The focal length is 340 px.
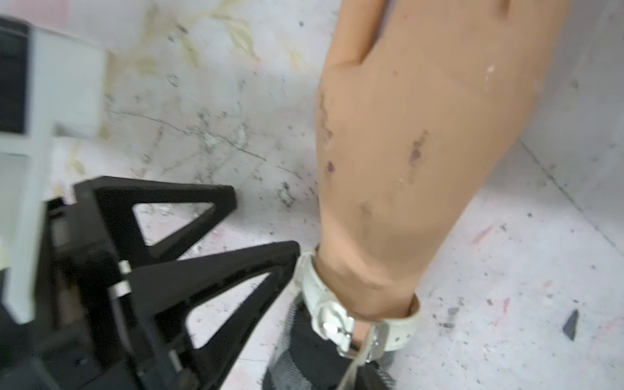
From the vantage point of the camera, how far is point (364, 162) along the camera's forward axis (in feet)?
0.442

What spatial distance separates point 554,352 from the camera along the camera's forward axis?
15.6 centimetres

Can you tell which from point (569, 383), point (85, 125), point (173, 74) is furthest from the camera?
point (173, 74)

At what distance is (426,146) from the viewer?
125 mm

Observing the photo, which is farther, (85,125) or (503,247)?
(503,247)

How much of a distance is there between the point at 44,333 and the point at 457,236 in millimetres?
165

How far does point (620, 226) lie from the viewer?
14.1cm

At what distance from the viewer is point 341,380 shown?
13.8cm

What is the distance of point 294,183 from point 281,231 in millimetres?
30

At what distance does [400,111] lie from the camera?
13.0 centimetres

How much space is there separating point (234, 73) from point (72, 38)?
0.115 m

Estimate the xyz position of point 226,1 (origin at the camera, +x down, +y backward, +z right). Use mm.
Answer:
(-108, -196, -52)

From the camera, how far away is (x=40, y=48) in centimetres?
8.7

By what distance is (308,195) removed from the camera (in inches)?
7.61

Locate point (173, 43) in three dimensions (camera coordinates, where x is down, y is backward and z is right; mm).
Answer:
(-96, -218, -95)

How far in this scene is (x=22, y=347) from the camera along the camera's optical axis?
10.8 cm

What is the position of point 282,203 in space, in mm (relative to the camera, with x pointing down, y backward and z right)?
(4, -201, -19)

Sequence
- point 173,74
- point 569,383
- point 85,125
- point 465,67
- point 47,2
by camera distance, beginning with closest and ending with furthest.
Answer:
point 85,125
point 465,67
point 569,383
point 173,74
point 47,2

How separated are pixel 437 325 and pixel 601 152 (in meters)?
0.094

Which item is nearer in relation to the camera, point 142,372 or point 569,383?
point 142,372

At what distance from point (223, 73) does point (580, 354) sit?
0.712 feet

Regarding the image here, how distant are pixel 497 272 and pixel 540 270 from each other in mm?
15
